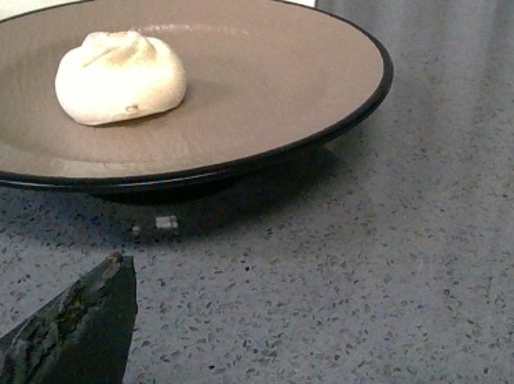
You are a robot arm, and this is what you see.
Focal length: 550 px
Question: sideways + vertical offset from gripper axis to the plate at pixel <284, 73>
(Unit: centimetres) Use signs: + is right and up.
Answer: (-1.9, -4.6)

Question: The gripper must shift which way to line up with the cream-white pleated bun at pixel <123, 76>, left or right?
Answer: left

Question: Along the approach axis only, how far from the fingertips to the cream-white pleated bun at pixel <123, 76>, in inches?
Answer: 5.8

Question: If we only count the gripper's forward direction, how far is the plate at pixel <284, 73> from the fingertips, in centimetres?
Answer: 20.7

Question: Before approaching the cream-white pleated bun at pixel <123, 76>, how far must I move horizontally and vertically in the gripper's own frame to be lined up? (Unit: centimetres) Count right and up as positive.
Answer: (-8.7, -2.3)

